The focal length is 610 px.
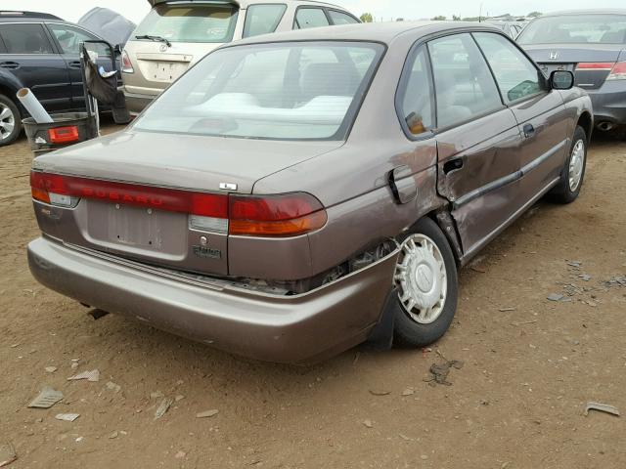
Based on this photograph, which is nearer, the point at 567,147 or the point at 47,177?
the point at 47,177

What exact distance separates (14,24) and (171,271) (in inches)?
309

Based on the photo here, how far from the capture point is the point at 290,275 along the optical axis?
7.36 feet

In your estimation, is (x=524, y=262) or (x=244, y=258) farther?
(x=524, y=262)

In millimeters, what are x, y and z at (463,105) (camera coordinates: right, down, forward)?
(829, -715, 3391)

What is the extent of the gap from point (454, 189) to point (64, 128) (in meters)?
3.28

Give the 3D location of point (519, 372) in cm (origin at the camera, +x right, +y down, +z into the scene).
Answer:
(95, 64, 283)

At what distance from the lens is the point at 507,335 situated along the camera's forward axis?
316cm

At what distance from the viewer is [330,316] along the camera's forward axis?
7.69ft

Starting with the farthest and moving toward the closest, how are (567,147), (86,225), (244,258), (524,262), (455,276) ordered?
(567,147) > (524,262) > (455,276) > (86,225) > (244,258)

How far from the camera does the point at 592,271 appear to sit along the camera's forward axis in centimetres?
390

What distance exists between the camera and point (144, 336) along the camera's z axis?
3262 millimetres

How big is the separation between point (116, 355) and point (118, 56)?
26.3ft

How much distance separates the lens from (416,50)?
3.11 metres

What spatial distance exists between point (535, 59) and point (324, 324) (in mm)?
5842

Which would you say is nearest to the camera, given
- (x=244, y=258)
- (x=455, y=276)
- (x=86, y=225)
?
(x=244, y=258)

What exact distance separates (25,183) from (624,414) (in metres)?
5.92

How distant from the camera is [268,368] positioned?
9.66 ft

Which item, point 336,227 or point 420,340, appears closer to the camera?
point 336,227

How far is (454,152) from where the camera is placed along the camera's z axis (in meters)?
3.10

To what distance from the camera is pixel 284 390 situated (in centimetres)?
278

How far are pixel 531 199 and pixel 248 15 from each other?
3.95m

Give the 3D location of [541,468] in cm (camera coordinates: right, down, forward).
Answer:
(83, 85, 224)
